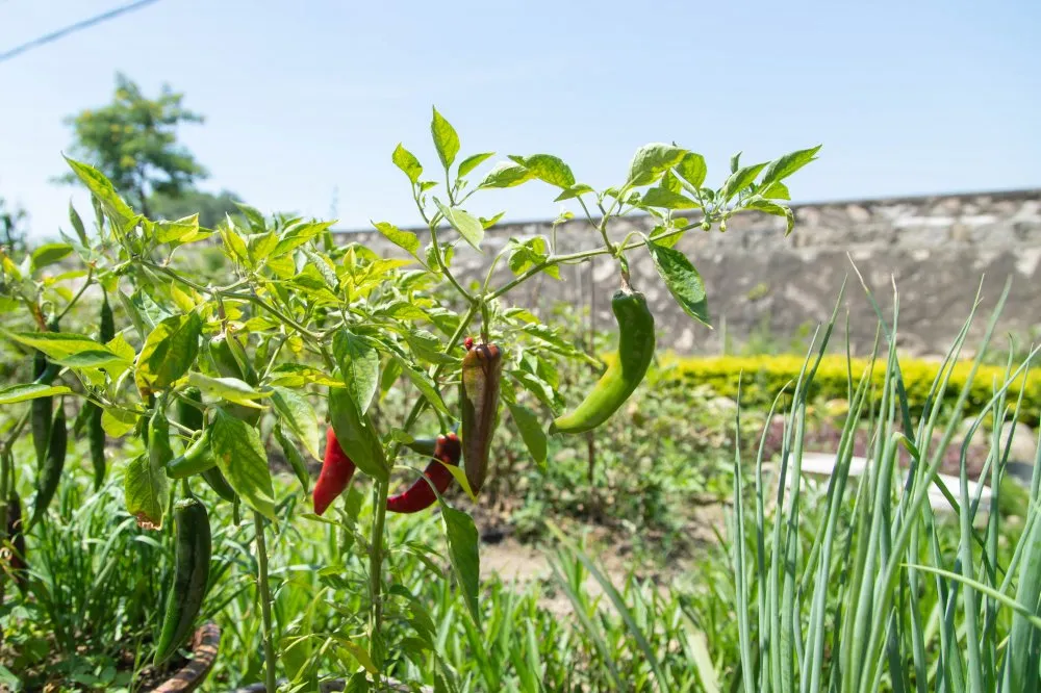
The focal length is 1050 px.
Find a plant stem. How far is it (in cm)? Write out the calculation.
Position in the image: (377, 576)
Edges: (377, 689), (379, 481)
Size in the image = √((379 - 377)² + (689 - 481)²) = 208 px
Actual size ≈ 15.4 cm
Depth = focal length × actual size / size in the image = 1050 × 15.4 / 208 = 77.7 cm
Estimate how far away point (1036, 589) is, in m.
0.656
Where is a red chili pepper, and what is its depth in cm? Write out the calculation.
Position in the image: (332, 473)
Edges: (320, 514), (331, 427)
Size in the image = √((331 - 320)² + (514 - 427)²) = 88 px
Actual size ≈ 6.8 cm
Depth = focal length × actual size / size in the image = 1050 × 6.8 / 88 = 81.1 cm
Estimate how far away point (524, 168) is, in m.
0.649
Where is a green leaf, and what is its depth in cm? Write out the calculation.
Position in the image: (463, 555)
Edges: (454, 508), (478, 623)
Size in the image = √((478 - 454)² + (623 - 508)²) = 117 px
Actual size ≈ 7.9 cm
Depth = focal length × actual size / size in the image = 1050 × 7.9 / 117 = 70.9 cm
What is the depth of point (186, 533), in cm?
74.7
